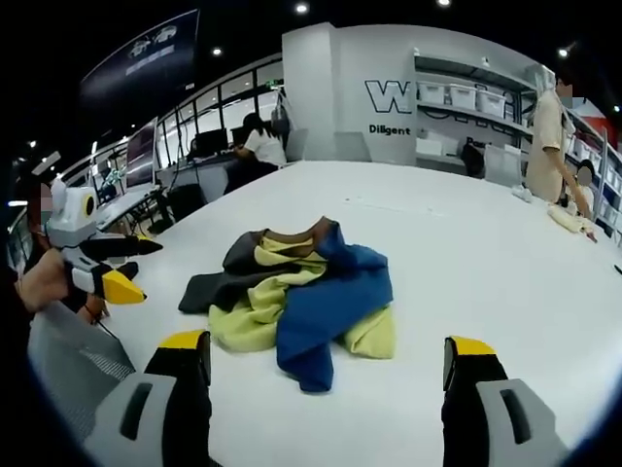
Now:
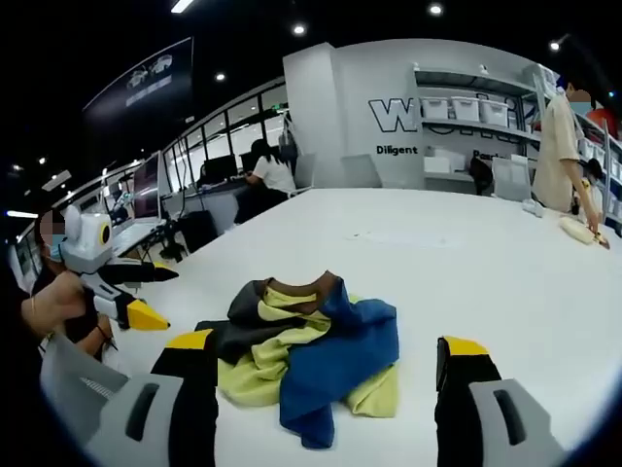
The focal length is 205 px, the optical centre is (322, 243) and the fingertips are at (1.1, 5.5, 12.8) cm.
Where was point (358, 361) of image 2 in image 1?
[353, 301]
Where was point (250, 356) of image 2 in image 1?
[246, 300]
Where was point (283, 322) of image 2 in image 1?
[279, 267]
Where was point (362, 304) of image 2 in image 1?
[356, 247]
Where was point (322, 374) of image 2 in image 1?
[319, 312]
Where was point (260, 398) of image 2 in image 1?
[256, 341]
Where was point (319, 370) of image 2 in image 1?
[316, 309]
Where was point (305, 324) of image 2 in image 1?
[301, 269]
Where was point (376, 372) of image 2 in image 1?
[371, 312]
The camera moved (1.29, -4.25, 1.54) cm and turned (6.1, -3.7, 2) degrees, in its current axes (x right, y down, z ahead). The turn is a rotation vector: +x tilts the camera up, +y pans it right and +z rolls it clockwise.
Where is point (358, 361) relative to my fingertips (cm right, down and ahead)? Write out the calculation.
Match in image 1: (353, 301)
Lens distortion: too large to triangulate
Depth ~ 19.2 cm
Right of the camera ~ 3.8 cm
Down from the camera ~ 12.6 cm
From the fingertips = (right, down, depth) - fingertips = (3.8, 12.6, 19.2) - (1.1, 5.5, 12.8) = (2.7, 7.1, 6.4) cm
Between the fingers? no
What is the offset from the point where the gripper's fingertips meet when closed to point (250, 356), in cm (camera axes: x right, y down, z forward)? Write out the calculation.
Match in image 1: (246, 300)
Lens distortion: too large to triangulate
Depth ~ 21.8 cm
Right of the camera ~ -9.1 cm
Down from the camera ~ 14.1 cm
From the fingertips = (right, down, depth) - fingertips = (-9.1, 14.1, 21.8) - (1.1, 5.5, 12.8) = (-10.2, 8.6, 9.0) cm
Between the fingers? no
